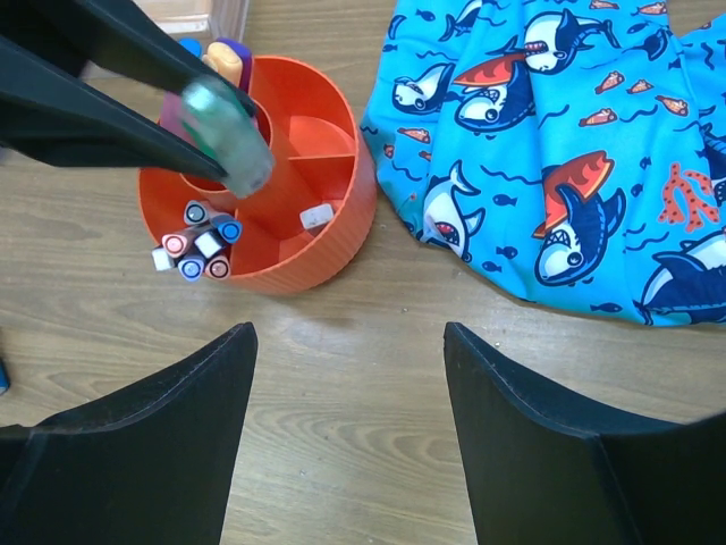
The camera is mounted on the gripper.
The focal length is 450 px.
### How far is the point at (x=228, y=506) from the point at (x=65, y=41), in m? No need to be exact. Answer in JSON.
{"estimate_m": 0.31}

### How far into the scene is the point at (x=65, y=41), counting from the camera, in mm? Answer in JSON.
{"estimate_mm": 175}

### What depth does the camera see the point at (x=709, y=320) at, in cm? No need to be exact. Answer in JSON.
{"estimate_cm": 27}

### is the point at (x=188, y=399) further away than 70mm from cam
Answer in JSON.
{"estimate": true}

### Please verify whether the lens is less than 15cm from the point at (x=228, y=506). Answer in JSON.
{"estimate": false}

